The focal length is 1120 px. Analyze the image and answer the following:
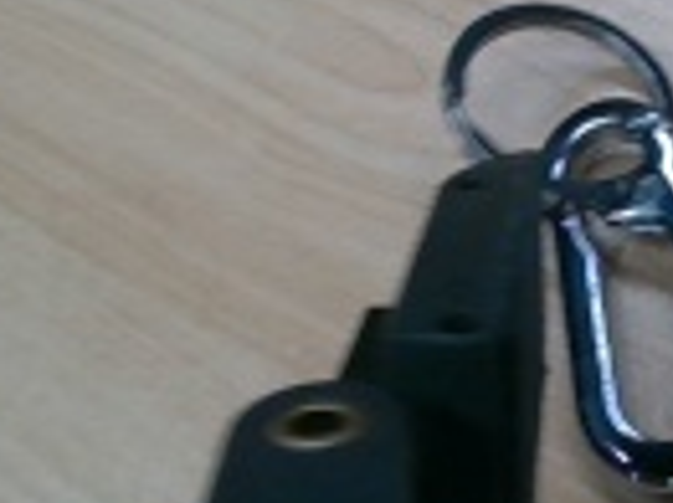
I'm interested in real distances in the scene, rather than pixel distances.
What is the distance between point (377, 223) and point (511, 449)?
0.07 m

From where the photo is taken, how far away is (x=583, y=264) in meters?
0.12

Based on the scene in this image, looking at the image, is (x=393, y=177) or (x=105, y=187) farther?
(x=105, y=187)

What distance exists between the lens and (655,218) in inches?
4.74

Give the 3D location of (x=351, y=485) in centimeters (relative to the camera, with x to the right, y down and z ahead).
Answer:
(0.1, 1.3, 6.6)

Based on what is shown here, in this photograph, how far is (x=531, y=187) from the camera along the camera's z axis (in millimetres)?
95

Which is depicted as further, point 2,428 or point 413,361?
point 2,428

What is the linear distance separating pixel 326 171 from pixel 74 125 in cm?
4.6

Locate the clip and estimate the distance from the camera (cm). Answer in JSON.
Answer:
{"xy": [670, 341], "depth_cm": 12.0}

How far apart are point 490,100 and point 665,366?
47 millimetres

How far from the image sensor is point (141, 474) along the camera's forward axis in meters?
0.14

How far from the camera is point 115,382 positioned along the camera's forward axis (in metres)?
0.15

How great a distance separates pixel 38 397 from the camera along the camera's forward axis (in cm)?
15.7

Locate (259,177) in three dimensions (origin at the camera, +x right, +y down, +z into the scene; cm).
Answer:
(-1.0, -1.0, 16.0)

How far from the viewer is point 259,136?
163 millimetres

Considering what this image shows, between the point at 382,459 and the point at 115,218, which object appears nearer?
the point at 382,459

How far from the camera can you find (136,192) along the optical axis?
16.8 cm

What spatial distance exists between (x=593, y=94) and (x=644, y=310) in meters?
0.04
